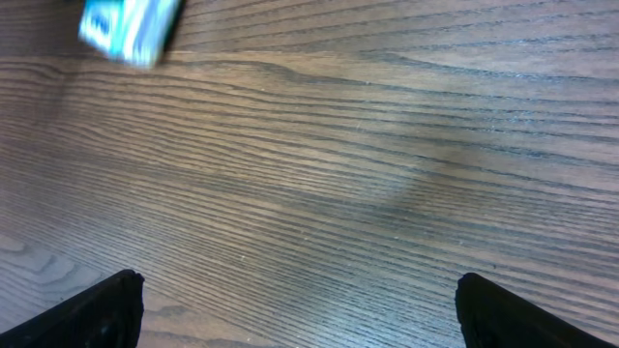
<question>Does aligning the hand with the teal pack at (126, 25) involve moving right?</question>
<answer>nope</answer>
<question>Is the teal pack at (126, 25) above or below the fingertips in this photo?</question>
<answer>above</answer>
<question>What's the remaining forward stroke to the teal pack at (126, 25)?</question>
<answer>roughly 13.1cm</answer>
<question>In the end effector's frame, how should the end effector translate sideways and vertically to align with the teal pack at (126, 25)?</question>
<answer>left by 10.8cm / up by 7.4cm</answer>
